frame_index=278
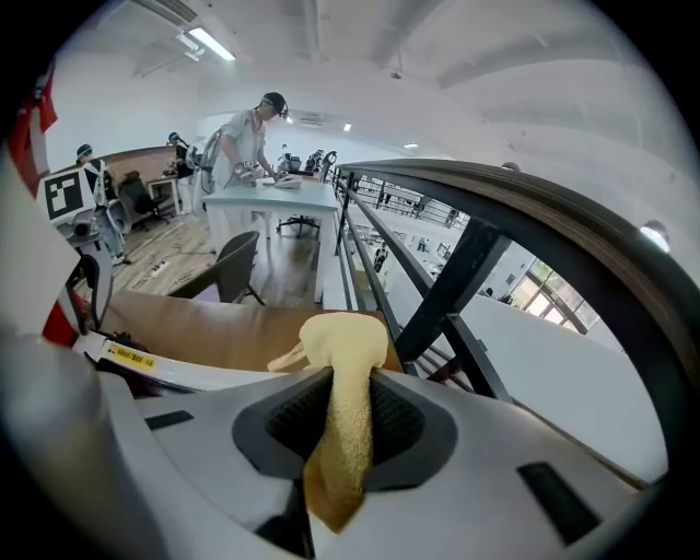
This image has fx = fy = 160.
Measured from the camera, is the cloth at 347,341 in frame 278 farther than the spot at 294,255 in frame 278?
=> No.
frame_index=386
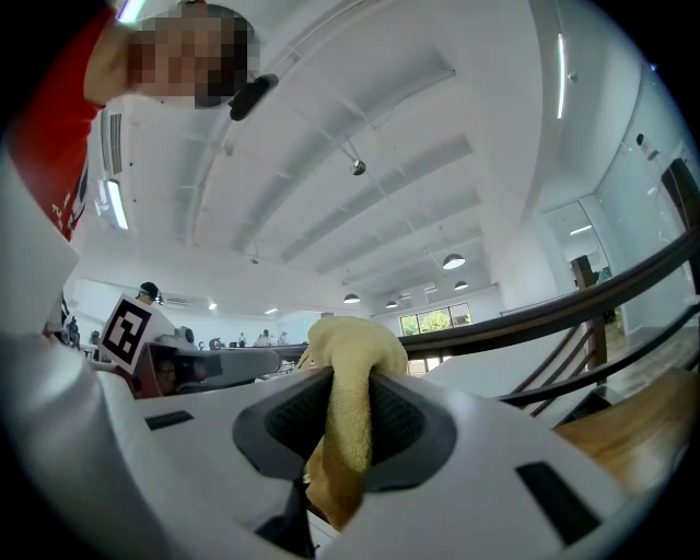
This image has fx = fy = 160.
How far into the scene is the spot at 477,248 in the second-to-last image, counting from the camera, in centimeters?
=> 20.4
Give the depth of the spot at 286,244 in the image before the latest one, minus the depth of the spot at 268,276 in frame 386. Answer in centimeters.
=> -277.1
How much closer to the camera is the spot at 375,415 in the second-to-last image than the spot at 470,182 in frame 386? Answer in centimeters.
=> 277.1
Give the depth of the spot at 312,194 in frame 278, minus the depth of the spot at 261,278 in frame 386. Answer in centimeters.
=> -349.7
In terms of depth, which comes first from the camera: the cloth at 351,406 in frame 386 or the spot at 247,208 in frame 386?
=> cloth at 351,406 in frame 386
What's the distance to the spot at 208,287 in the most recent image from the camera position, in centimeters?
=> 343.1
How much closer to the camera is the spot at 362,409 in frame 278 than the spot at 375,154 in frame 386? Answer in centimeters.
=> 232.1
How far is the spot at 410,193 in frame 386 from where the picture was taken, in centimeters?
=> 320.7
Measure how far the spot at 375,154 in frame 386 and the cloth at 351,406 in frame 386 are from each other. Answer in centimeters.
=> 332.9
